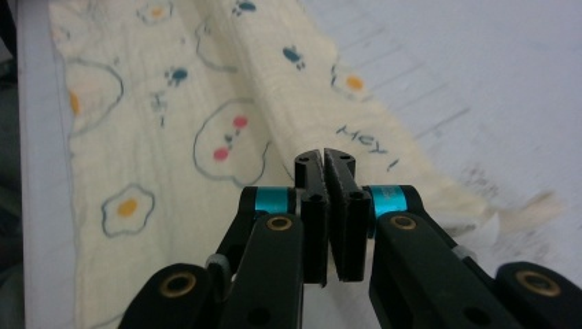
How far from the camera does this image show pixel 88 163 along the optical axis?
17.3 centimetres

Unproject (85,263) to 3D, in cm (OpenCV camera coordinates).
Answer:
(-9.9, 4.8, 14.3)

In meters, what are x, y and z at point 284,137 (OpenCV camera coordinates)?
(-0.003, -0.013, 0.153)

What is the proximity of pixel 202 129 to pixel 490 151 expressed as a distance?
0.502 ft

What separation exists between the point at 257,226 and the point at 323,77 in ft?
0.439

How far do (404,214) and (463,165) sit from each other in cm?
9.0

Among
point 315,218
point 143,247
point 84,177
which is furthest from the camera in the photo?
point 84,177

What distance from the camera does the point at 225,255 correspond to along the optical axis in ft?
0.231

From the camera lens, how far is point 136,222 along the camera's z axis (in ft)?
0.494

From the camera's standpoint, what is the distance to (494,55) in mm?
173

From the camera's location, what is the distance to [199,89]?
0.191 metres

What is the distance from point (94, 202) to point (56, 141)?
5.8 cm

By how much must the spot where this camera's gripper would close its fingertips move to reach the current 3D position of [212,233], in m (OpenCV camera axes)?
(-0.046, 0.027, 0.031)

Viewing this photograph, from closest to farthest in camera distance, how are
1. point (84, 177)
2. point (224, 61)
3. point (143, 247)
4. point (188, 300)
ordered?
point (188, 300) → point (143, 247) → point (84, 177) → point (224, 61)

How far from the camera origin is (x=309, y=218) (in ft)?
0.257

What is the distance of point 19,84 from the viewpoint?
217 mm

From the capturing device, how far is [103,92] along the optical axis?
0.201 meters

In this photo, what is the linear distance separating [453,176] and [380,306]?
93 mm

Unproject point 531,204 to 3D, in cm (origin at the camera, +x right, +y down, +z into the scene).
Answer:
(10.6, 1.8, 13.0)

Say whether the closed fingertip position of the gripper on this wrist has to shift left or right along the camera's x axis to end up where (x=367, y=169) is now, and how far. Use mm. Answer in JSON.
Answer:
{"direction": "right", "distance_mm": 29}

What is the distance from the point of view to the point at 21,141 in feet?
0.621

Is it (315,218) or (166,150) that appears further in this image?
(166,150)

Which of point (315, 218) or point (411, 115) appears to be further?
point (411, 115)

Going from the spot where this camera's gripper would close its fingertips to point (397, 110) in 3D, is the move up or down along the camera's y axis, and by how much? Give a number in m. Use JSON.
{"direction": "up", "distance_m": 0.036}

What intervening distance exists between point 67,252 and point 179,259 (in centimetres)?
6.0

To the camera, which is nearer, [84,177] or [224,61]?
[84,177]

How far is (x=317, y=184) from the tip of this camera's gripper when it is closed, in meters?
0.027
